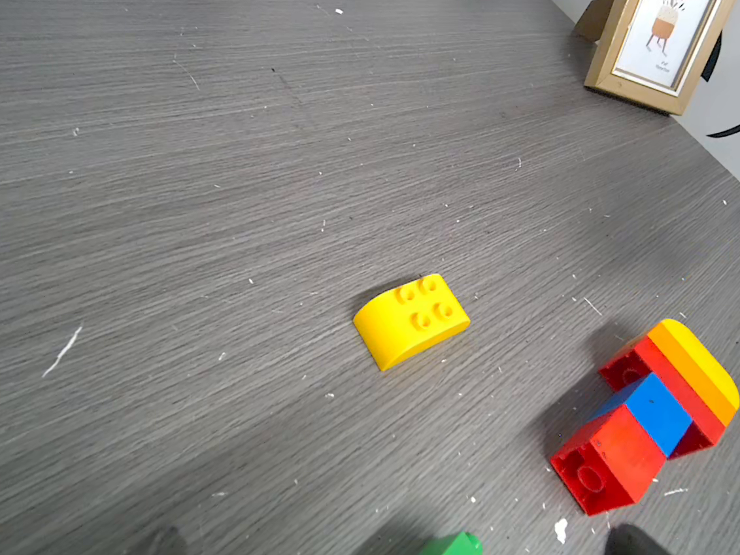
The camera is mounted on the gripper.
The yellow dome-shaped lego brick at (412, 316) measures 1.4 inches across.
